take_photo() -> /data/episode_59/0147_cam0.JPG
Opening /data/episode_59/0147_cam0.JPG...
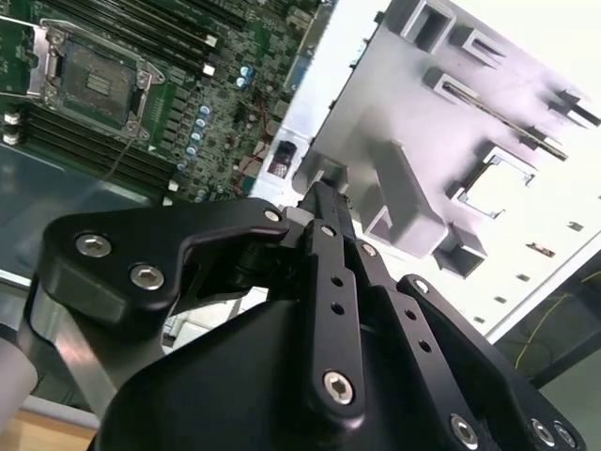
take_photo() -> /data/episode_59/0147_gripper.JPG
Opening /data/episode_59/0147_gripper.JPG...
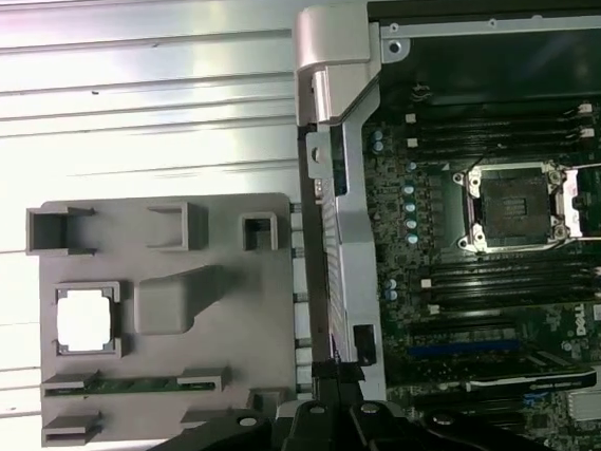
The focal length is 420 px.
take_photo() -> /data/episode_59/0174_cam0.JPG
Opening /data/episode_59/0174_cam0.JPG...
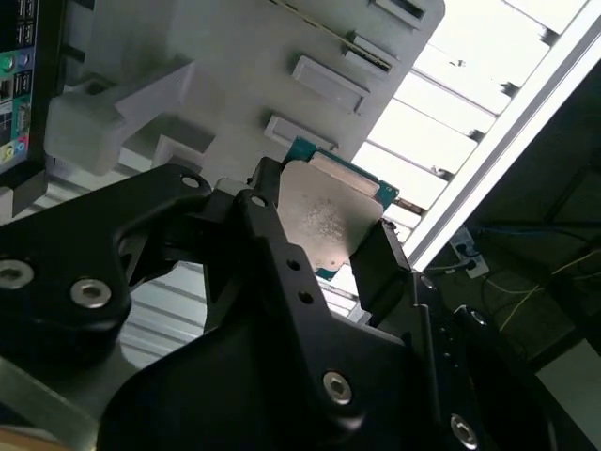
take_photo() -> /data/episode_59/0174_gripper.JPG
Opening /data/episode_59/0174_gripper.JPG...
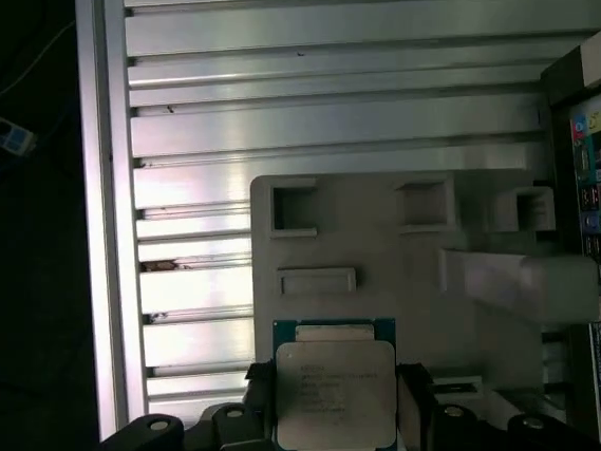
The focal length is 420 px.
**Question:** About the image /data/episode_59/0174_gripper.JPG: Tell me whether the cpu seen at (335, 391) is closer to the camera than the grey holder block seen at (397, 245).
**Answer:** yes

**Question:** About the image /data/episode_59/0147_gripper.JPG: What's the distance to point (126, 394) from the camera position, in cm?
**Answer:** Roughly 34.1 centimetres from the viewpoint.

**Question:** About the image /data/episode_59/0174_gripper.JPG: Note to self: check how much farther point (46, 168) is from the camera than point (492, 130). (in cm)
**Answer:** Close to 81.0 centimetres.

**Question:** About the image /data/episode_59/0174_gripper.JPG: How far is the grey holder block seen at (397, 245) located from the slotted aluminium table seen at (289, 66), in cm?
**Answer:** About 16.1 centimetres, straight-line.

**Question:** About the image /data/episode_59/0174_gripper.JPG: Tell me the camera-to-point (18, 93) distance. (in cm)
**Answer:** Depth: 113.6 centimetres.

